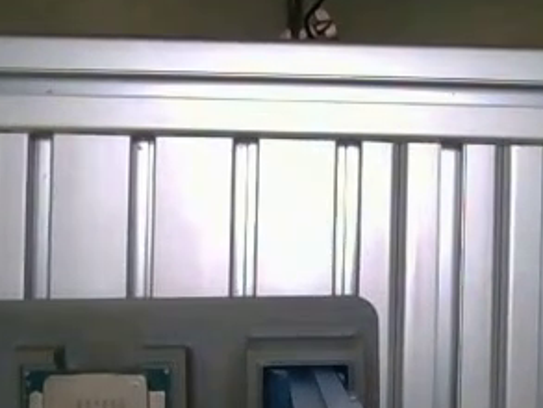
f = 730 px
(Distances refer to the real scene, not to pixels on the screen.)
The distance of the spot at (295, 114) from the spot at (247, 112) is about 0.7in.
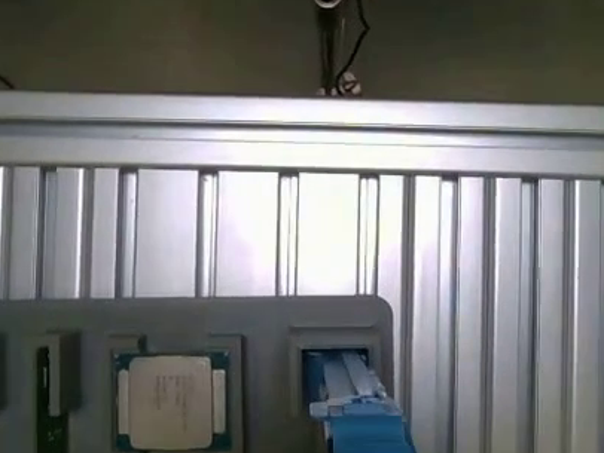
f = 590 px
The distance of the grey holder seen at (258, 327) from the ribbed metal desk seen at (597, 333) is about 6.5in.
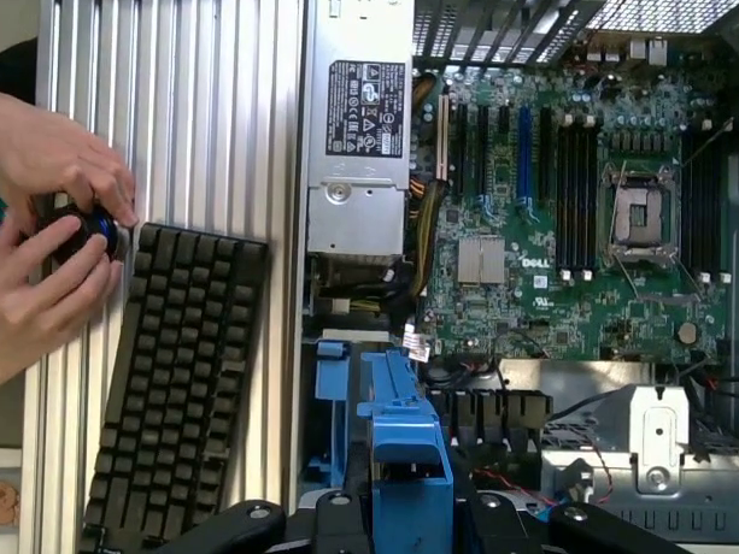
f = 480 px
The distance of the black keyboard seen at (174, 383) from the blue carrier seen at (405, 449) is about 15.5in.
